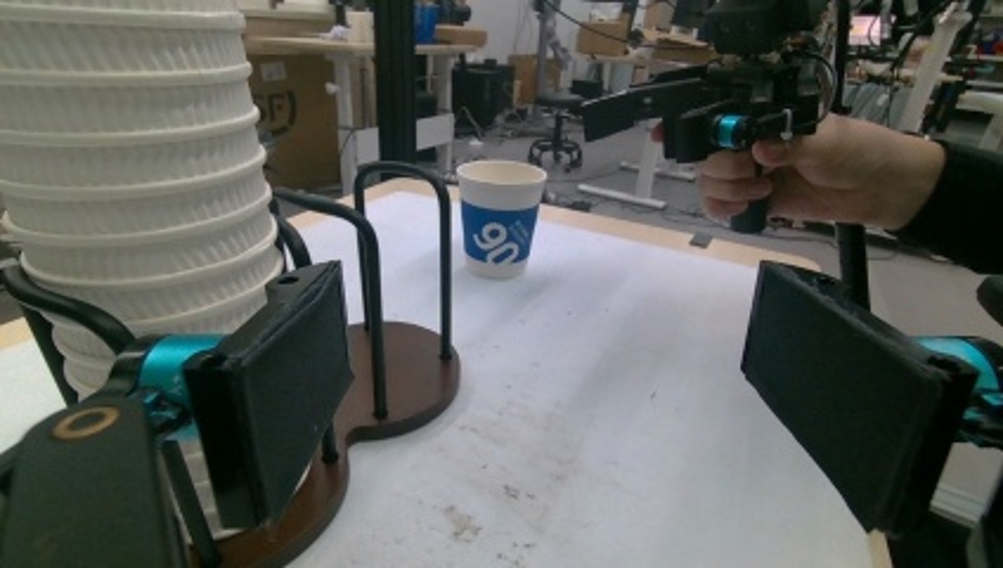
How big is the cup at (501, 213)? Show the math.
Physical span ≈ 11.0 cm
Edges: (501, 162), (501, 278)
Span in the image = 278 − 162 = 116 px
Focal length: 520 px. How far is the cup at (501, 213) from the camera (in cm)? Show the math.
Distance from the camera = focal length × physical span ÷ span in the image = 520 × 11.0 ÷ 116 = 49.3 cm
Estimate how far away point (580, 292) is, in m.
0.457
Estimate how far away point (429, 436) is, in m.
0.288
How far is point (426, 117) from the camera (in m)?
2.581
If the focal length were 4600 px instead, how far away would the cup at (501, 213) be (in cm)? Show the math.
Distance from the camera = focal length × physical span ÷ span in the image = 4600 × 11.0 ÷ 116 = 436.2 cm
